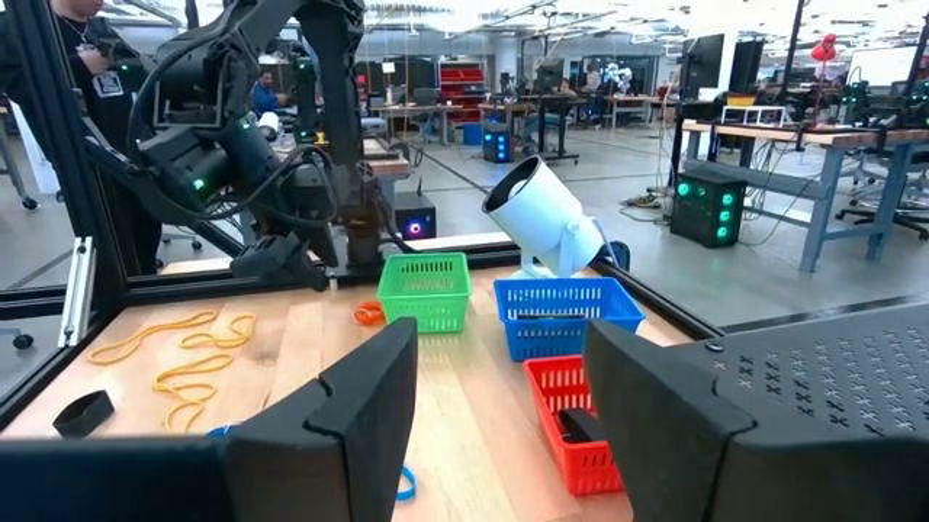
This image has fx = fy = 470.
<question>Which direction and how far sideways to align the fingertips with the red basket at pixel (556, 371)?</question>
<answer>7.3 cm right</answer>
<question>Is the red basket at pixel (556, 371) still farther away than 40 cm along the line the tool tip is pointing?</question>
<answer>No</answer>
